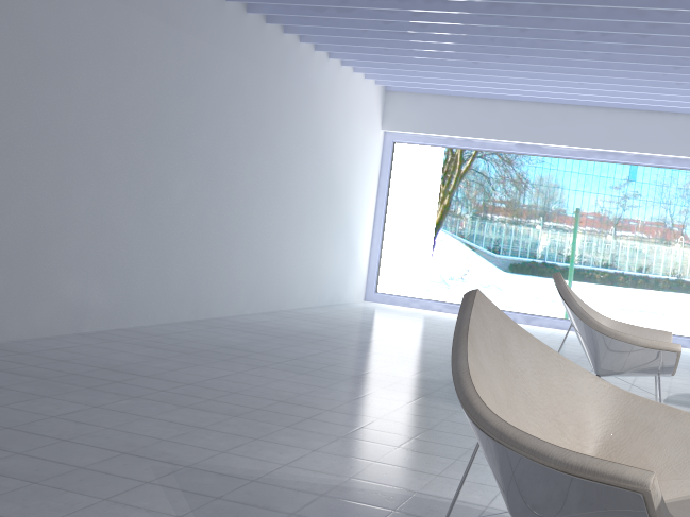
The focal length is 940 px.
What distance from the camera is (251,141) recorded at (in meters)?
7.90

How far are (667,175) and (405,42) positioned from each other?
4805 millimetres

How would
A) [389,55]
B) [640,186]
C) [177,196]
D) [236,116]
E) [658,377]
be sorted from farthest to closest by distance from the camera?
[640,186]
[389,55]
[236,116]
[177,196]
[658,377]

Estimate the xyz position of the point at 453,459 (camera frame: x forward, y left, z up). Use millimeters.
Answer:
(3787, -439, -812)

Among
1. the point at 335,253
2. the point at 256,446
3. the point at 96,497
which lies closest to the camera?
the point at 96,497

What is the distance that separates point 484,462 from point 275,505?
45.4 inches

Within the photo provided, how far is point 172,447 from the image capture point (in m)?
3.51

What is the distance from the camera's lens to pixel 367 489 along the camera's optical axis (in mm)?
3217

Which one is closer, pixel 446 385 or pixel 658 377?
pixel 658 377

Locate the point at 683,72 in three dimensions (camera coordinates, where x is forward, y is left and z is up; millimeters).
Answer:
(7686, -2809, 1547)

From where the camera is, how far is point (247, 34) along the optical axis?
760cm

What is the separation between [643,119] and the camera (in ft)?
32.2

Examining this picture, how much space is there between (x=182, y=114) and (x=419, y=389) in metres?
2.82

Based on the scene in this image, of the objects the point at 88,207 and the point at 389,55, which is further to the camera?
the point at 389,55

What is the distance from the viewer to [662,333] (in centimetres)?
564

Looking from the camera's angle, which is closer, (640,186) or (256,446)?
(256,446)

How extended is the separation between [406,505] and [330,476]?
0.37m

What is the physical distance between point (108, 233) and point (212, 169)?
4.43ft

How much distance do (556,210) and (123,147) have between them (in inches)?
276

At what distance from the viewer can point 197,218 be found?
724 cm

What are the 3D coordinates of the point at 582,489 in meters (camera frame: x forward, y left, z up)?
(1.98, -0.51, -0.49)

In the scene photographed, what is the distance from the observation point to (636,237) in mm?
11550

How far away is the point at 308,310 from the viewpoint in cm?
917
